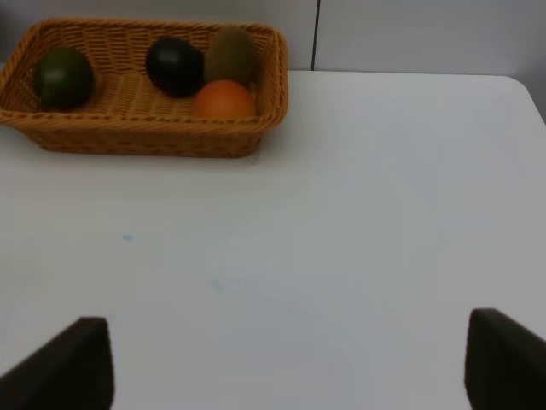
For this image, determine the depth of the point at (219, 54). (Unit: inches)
Roughly 23.6 inches from the viewpoint.
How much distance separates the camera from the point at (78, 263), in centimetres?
Looks like 46.1 centimetres.
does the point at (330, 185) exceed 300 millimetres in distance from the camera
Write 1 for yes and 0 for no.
1
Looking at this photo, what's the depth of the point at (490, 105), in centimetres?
The camera is 66.1 centimetres from the point at (490, 105).
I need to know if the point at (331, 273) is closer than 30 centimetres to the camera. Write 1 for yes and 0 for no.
0
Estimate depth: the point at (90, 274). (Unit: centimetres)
About 45.4 centimetres.
